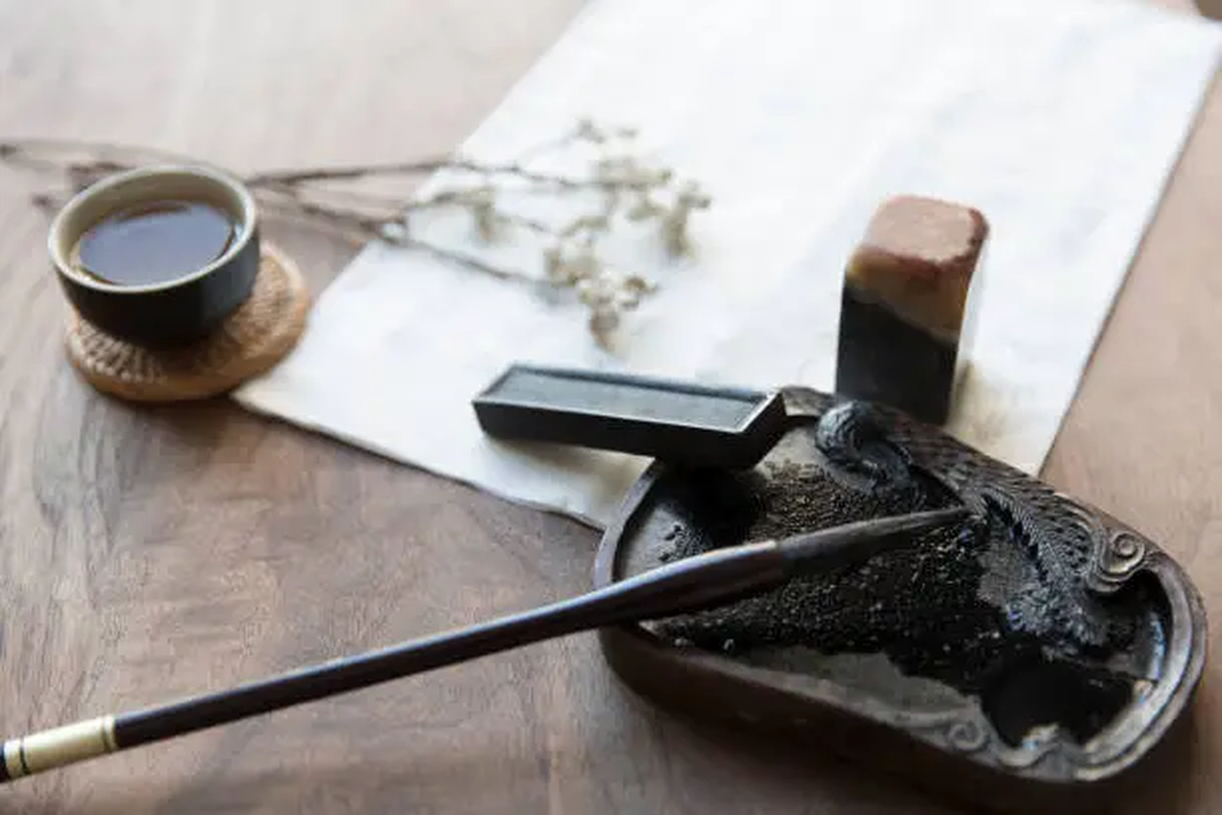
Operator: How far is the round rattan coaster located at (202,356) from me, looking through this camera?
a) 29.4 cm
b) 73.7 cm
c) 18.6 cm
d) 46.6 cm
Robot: b) 73.7 cm
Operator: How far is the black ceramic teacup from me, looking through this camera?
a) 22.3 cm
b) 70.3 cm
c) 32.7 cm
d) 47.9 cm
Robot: b) 70.3 cm
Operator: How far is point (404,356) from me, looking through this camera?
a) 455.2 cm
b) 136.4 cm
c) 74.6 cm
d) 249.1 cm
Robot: c) 74.6 cm
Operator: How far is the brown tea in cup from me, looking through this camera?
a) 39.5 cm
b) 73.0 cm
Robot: b) 73.0 cm
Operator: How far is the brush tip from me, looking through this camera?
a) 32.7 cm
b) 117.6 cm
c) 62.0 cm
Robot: c) 62.0 cm
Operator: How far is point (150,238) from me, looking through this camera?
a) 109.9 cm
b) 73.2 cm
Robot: b) 73.2 cm
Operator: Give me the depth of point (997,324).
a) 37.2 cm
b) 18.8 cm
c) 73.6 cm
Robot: c) 73.6 cm
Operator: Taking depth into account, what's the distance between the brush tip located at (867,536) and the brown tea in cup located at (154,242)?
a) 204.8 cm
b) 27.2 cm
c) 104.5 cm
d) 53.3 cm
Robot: b) 27.2 cm
